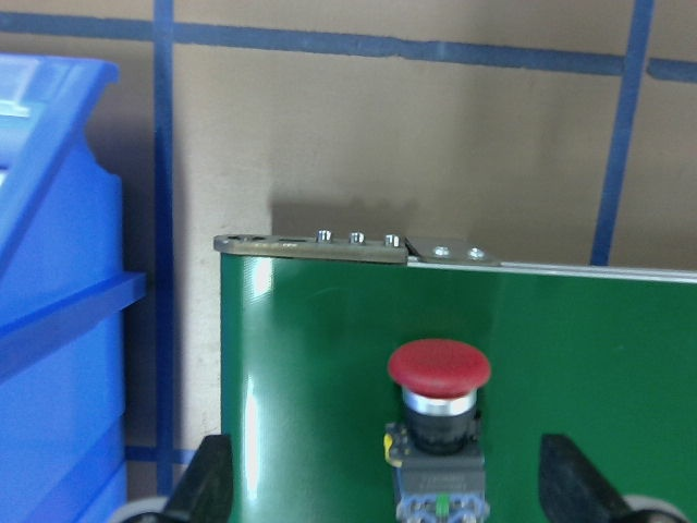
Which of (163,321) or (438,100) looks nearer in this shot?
(438,100)

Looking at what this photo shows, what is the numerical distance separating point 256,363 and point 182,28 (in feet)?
0.571

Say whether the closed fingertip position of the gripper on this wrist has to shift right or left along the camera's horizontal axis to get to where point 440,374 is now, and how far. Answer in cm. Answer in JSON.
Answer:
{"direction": "right", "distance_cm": 2.4}

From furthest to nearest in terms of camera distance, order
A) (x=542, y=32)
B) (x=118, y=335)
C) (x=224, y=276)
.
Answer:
1. (x=118, y=335)
2. (x=542, y=32)
3. (x=224, y=276)

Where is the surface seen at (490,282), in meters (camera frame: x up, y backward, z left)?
(-0.008, -0.212, -0.058)

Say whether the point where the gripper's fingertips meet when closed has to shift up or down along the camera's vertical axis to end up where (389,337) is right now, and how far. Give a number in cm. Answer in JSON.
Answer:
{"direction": "up", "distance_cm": 2.6}

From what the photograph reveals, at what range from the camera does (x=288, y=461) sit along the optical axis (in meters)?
0.230

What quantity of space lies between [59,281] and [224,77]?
0.424 ft

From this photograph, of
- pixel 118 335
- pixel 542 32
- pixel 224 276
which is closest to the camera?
pixel 224 276

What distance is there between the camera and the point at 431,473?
215 millimetres

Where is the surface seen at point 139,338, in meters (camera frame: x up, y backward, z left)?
(-0.043, -0.292, 0.122)

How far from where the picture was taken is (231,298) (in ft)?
0.704

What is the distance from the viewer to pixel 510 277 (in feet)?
0.692

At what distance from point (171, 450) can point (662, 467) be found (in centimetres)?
26.3

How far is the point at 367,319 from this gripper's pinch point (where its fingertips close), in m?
0.065

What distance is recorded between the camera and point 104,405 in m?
0.269

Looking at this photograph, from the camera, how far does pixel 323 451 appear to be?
0.751 ft

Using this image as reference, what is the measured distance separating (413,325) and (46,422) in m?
0.161

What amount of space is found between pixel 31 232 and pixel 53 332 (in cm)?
4.1

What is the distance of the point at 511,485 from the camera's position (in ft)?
0.760

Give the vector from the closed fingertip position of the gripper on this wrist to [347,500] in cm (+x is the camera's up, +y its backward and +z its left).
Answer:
(-5.2, -7.3, 1.4)

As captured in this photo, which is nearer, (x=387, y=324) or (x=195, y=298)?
(x=387, y=324)

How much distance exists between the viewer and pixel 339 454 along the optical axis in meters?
0.229

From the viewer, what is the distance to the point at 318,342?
0.219 m

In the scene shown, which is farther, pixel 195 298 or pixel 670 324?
pixel 195 298

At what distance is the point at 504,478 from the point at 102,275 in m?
0.216

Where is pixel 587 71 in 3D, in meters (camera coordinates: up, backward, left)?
(0.099, -0.259, -0.121)
